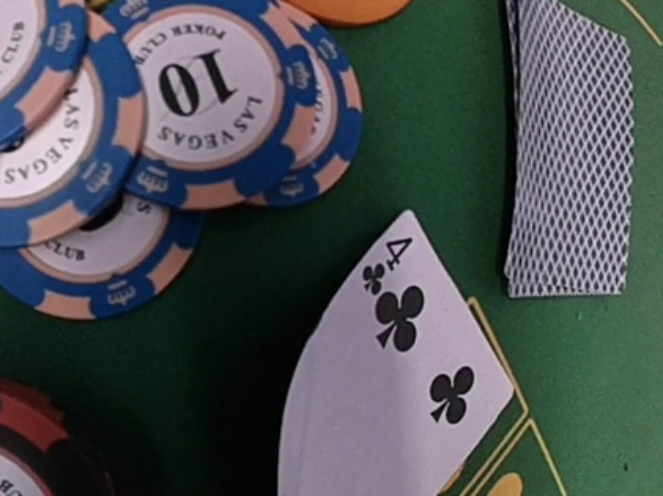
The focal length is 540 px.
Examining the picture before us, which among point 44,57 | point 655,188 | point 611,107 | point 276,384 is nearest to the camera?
point 44,57

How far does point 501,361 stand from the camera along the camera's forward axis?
130 millimetres

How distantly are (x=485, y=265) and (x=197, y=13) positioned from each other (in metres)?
0.085

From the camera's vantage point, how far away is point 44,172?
0.224 feet

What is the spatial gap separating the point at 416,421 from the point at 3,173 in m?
0.095

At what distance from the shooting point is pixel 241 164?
81 millimetres

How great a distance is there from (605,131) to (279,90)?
11.3 cm

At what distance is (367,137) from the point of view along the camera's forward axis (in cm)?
10.7

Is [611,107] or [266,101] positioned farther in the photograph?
[611,107]

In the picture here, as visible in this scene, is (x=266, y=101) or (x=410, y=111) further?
(x=410, y=111)

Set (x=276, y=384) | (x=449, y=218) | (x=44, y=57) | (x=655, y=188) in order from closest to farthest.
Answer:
(x=44, y=57) < (x=276, y=384) < (x=449, y=218) < (x=655, y=188)

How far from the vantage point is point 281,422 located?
98mm

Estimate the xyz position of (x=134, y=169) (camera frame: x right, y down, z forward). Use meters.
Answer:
(-0.029, -0.012, 0.075)

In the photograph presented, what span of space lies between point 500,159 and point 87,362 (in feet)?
0.335

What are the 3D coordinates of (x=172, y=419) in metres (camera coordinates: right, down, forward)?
(-0.027, 0.030, 0.088)

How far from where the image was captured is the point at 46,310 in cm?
7.4

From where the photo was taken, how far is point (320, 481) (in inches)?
3.99

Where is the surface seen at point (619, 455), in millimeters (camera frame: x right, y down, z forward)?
(109, 75, 170)

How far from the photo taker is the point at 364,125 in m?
0.106

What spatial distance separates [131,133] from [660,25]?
0.205 meters

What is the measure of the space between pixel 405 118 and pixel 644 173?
0.371ft

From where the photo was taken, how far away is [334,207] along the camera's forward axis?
0.338 feet

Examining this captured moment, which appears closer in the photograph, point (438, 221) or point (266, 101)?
point (266, 101)
